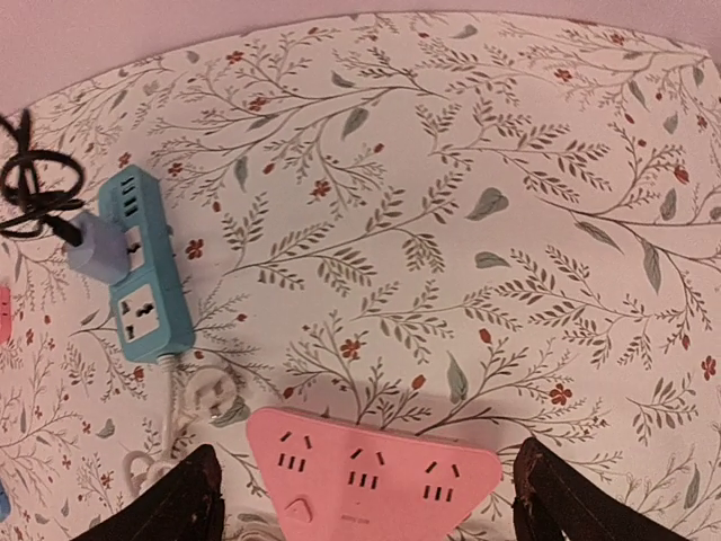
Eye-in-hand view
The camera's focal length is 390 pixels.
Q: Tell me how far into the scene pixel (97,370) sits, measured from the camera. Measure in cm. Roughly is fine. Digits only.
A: 27
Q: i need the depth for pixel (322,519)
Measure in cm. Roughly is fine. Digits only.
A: 18
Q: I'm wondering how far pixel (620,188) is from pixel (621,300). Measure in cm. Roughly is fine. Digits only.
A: 8
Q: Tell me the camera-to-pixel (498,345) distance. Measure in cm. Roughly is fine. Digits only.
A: 23
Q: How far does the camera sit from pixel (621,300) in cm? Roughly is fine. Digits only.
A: 22
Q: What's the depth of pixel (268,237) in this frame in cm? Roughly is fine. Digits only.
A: 27
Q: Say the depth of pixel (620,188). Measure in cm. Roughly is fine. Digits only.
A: 23
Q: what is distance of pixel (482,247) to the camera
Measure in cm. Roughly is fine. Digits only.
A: 24
